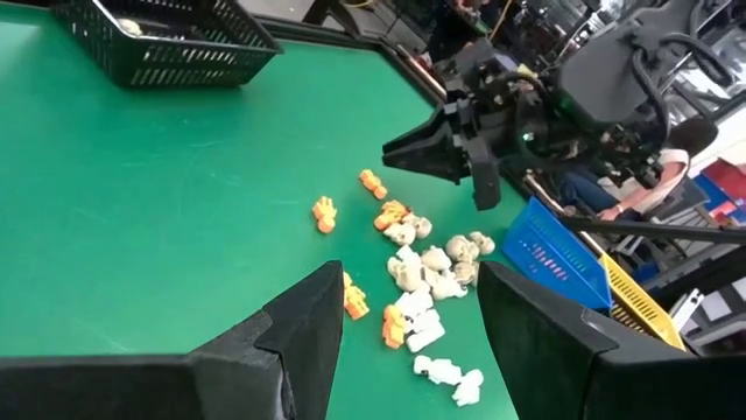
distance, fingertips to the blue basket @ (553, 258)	41 centimetres.
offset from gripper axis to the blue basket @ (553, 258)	21 centimetres right, 16 centimetres down.
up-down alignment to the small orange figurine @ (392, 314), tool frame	11 centimetres down.
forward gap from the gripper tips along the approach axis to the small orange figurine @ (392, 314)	14 centimetres.
